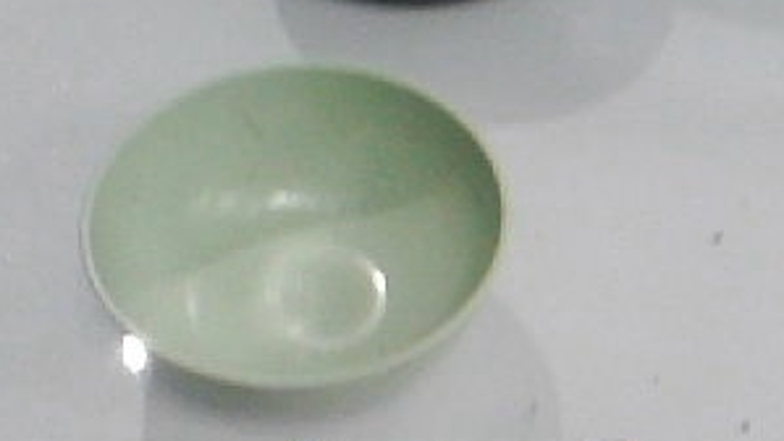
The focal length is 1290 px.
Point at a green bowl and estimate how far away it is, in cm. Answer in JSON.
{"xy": [297, 227], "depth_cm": 48.1}
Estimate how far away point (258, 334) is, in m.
0.449
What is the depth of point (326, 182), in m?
0.486
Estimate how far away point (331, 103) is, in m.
0.465
